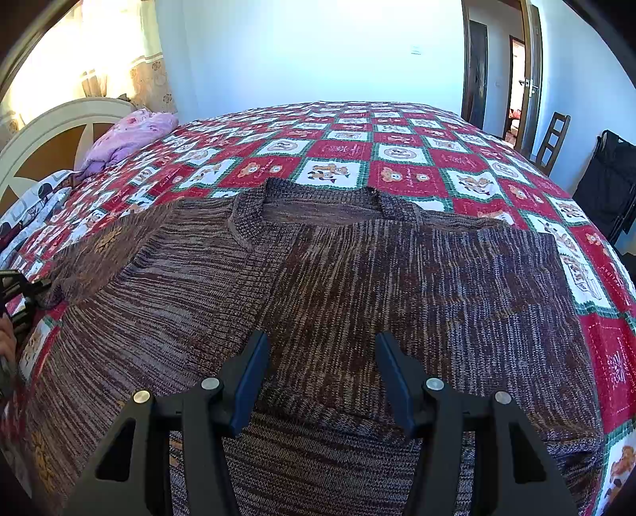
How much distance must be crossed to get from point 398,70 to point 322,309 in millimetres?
2129

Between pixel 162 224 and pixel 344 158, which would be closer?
pixel 162 224

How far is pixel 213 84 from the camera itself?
156.0cm

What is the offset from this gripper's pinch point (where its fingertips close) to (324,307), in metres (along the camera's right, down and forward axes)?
(0.001, -0.017, 0.005)

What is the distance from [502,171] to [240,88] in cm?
220.3

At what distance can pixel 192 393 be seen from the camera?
0.063 m

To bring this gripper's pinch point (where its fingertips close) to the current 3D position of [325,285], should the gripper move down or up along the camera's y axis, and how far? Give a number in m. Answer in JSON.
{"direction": "up", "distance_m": 0.029}

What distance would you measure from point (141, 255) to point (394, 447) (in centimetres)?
23.7

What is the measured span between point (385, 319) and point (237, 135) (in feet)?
1.945

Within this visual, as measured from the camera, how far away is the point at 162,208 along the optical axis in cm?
24.4

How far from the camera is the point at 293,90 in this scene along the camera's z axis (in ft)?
5.266

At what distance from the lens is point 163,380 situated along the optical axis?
105 mm

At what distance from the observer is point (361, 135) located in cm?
39.5

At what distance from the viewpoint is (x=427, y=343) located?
0.109 meters

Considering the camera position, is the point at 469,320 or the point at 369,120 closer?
the point at 469,320

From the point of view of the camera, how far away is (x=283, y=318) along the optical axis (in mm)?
132

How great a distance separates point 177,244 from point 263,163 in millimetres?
185

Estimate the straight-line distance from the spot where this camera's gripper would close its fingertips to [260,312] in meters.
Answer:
0.039

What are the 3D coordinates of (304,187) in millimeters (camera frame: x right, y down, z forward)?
(-17, -90, 246)

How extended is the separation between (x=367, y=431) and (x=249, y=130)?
0.678m

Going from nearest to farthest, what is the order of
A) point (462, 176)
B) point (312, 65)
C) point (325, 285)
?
point (325, 285) < point (462, 176) < point (312, 65)

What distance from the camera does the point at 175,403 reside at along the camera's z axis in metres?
0.062

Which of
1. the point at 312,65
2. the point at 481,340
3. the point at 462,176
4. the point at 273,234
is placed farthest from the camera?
the point at 312,65

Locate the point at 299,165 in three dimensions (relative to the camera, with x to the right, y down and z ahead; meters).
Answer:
(-0.028, -0.142, 0.300)

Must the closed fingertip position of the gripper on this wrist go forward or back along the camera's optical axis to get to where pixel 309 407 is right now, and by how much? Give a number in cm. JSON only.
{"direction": "back", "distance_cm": 3.4}

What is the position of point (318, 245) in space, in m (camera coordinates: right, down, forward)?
(-0.001, -0.019, 0.172)

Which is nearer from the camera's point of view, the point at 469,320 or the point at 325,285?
the point at 469,320
